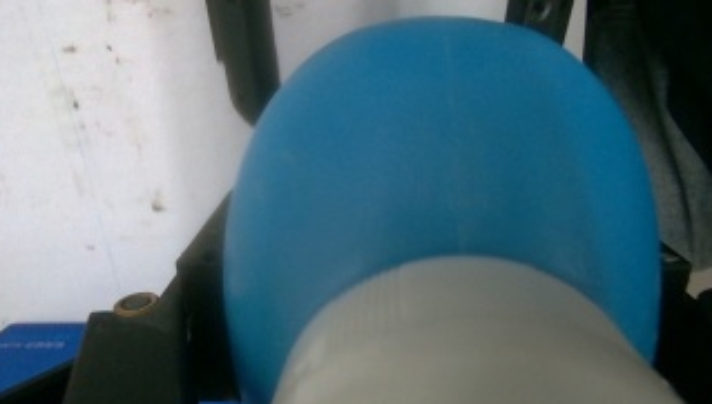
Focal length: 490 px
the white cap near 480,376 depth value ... 5cm.
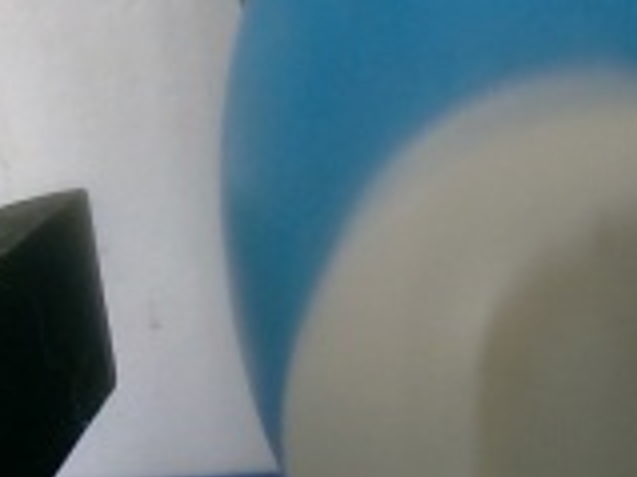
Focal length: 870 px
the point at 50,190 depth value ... 31cm.
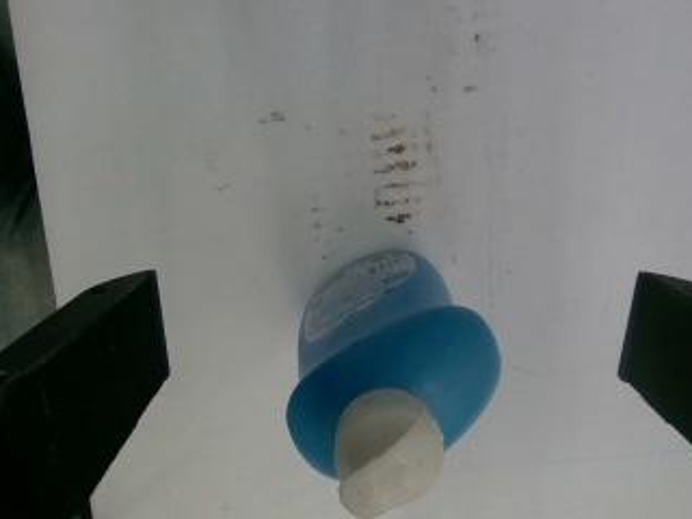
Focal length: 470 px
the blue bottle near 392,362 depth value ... 16cm.
